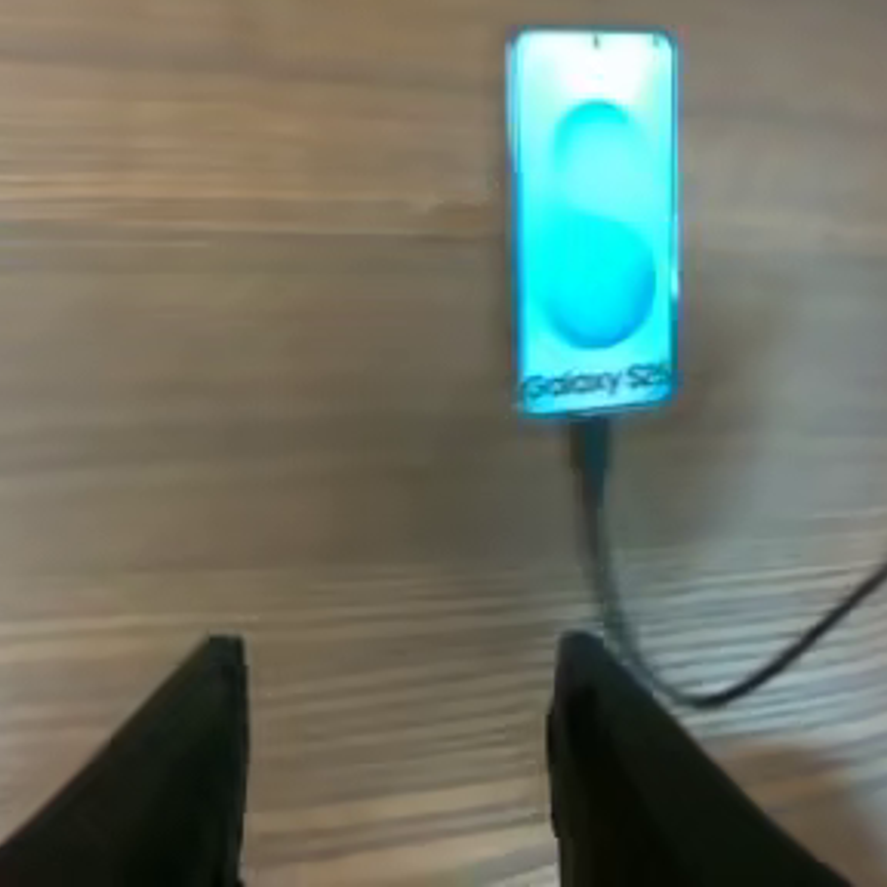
Report the depth value at the phone.
[A] 20.2 centimeters
[B] 10.9 centimeters
[C] 37.3 centimeters
[D] 68.9 centimeters
Answer:
C
What's the physical length of the phone?
[A] 14.4 centimeters
[B] 29.0 centimeters
Answer:
A
